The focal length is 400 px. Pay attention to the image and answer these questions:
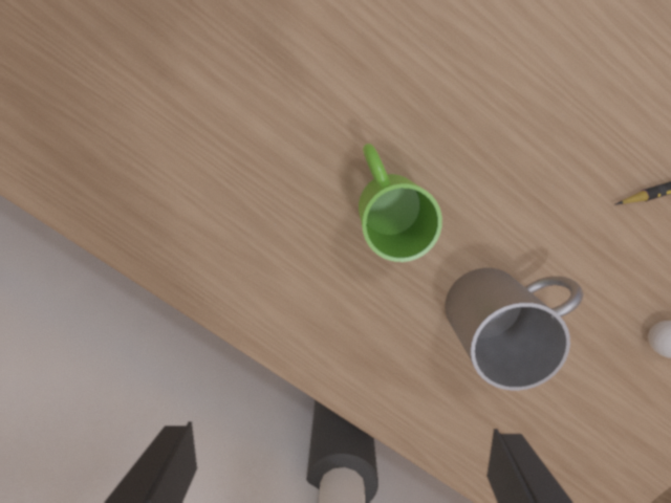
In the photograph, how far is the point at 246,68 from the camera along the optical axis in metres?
0.385

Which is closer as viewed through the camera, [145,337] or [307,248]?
[307,248]

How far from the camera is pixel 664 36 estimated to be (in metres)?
0.371

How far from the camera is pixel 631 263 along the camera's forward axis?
0.431m

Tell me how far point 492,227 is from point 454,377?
182 millimetres

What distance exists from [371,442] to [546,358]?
26.5cm

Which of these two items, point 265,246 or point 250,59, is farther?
point 265,246

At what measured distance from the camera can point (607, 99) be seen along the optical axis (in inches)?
15.21

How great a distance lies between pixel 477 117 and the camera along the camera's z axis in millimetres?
393

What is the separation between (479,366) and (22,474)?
0.391 meters

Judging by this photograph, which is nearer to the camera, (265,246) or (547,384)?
(265,246)

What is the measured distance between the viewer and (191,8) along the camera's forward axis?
37.2 cm

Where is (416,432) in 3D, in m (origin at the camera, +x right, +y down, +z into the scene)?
(0.100, 0.222, 0.494)

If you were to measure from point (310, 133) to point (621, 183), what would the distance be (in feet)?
1.043

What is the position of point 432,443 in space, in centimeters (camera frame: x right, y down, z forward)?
(12.0, 23.8, 49.9)

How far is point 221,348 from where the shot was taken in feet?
1.977

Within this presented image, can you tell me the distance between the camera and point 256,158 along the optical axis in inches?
16.07
